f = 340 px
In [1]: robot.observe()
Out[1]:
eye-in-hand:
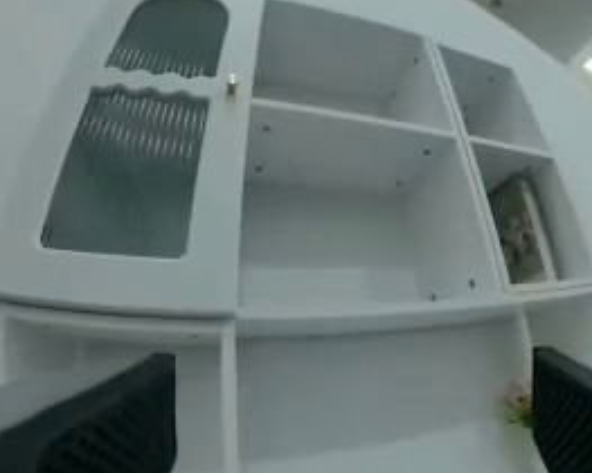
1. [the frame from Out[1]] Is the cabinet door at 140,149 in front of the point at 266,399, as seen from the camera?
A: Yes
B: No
A
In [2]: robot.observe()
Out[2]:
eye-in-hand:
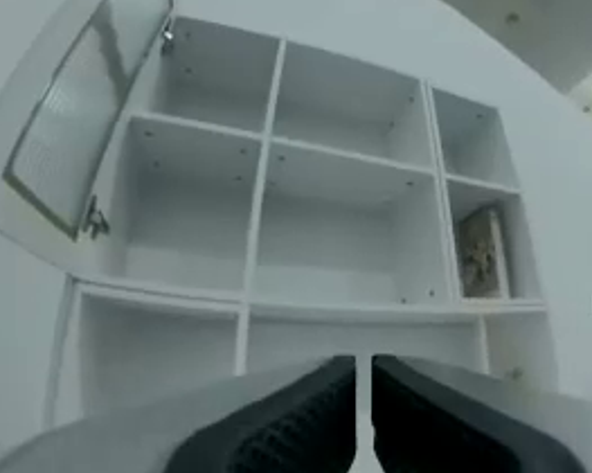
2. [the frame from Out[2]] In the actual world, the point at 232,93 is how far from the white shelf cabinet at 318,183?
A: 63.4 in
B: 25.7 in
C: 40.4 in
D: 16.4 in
D
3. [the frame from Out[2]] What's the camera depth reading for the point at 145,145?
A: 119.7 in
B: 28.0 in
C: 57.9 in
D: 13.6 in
B
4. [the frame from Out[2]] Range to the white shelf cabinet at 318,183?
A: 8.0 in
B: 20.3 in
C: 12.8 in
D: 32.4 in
D
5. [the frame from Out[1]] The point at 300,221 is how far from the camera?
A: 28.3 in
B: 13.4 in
A
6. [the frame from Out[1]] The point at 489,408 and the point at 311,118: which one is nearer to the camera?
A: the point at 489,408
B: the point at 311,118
B
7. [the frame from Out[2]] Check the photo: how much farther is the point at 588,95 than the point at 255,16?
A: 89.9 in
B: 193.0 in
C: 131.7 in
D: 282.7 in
C
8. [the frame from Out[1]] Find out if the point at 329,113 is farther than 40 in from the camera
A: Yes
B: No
B
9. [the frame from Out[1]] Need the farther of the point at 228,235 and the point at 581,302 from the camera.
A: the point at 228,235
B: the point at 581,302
B
